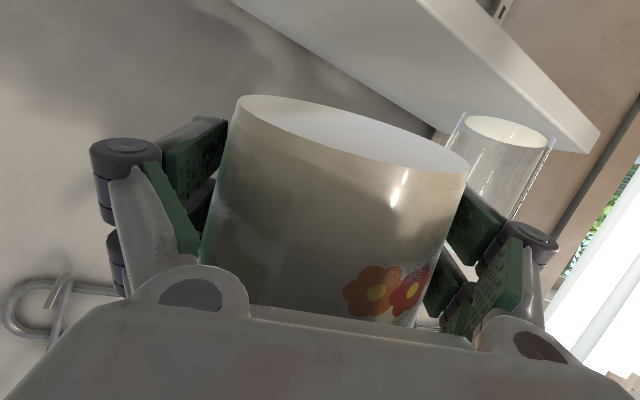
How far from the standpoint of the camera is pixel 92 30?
188 millimetres

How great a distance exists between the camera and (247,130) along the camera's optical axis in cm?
7.4

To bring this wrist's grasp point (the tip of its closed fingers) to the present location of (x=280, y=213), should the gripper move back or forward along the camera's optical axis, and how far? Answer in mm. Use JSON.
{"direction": "back", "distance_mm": 59}

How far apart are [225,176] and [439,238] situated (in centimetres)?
6.9

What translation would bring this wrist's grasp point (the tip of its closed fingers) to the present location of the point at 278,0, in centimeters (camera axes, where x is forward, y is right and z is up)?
(3.4, -2.8, 12.1)

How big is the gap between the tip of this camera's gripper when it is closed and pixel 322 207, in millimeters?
63

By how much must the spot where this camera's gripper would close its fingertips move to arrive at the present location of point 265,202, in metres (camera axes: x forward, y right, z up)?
(-0.058, -0.017, -0.001)

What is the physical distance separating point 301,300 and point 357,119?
0.08 m

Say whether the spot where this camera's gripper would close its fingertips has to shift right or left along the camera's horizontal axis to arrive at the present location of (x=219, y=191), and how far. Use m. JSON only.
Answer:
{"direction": "left", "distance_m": 0.035}

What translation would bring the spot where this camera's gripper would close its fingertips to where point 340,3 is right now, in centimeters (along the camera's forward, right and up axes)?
(0.8, 0.8, 10.0)

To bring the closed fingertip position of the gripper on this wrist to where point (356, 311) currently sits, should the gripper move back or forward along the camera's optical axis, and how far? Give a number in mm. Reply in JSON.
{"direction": "back", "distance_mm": 52}

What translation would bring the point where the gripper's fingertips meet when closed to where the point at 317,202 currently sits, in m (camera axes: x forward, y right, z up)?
(-0.063, -0.003, -0.001)

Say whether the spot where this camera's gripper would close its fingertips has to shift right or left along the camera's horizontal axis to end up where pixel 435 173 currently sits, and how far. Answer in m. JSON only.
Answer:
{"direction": "right", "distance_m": 0.027}

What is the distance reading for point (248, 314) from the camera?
0.125 feet

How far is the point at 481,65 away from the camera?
13.6 centimetres

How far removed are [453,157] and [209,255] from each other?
92 millimetres

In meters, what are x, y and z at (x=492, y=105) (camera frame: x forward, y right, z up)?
(0.177, 0.114, 0.063)

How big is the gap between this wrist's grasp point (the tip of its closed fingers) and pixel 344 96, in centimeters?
17.3

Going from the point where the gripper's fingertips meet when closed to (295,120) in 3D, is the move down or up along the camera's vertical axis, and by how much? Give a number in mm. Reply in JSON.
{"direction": "up", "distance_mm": 23}

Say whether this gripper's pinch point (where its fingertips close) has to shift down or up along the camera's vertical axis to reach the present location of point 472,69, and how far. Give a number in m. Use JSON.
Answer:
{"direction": "up", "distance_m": 0.070}
